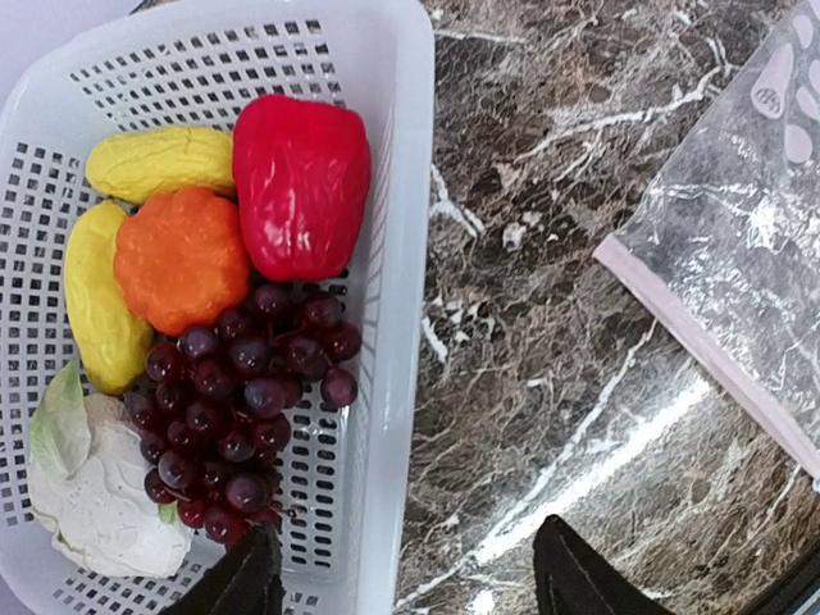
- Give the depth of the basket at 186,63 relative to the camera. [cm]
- approx. 18.2 centimeters
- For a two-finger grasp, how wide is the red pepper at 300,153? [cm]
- approx. 6.0 centimeters
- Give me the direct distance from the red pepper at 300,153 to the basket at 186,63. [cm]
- approx. 8.7 centimeters
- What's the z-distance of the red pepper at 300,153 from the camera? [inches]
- approx. 7.1 inches
